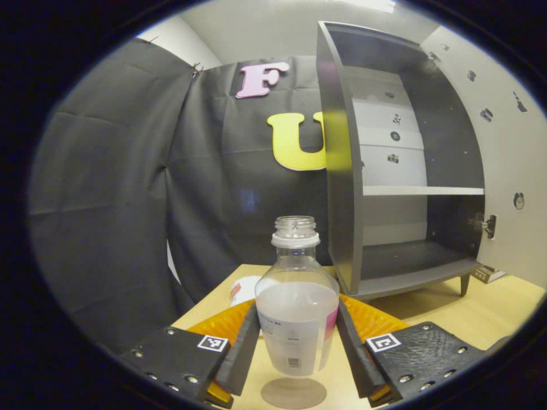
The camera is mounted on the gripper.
Input: Is the shelf at (421, 191) or the surface at (257, 173) the nearer one?
Output: The shelf at (421, 191)
Input: Depth-wise, which is further back, the bottle at (296, 296) or the surface at (303, 206)?
Output: The surface at (303, 206)
Input: Estimate the real-world distance between the surface at (257, 173) and the surface at (369, 94). A rough figure will do.
Output: 59 cm
Input: Order the surface at (369, 94) and the surface at (164, 257) by distance to the camera: which is closest?
Output: The surface at (369, 94)
